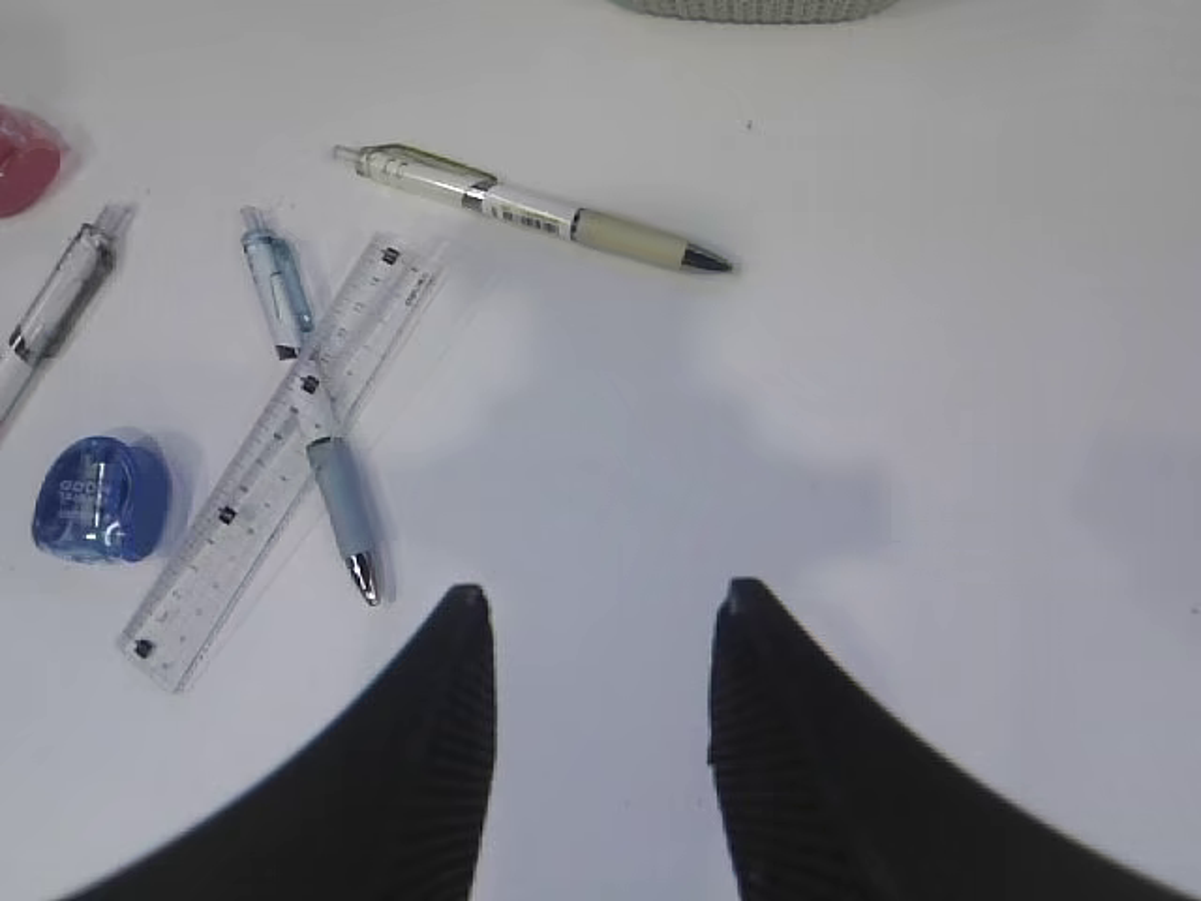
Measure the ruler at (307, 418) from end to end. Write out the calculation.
True span ≈ 16.2 cm
Endpoints: (147, 672), (412, 254)
Span in pixels = √((412 − 147)² + (672 − 254)²) = 495 px
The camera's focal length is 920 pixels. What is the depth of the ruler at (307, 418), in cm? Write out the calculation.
Depth = focal length × true span ÷ span in pixels = 920 × 16.2 ÷ 495 = 30.1 cm
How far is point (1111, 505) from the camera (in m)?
0.270
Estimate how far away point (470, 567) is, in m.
0.291
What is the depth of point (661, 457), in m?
0.291
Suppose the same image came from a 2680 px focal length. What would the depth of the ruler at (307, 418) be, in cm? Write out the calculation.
Depth = focal length × true span ÷ span in pixels = 2680 × 16.2 ÷ 495 = 87.7 cm
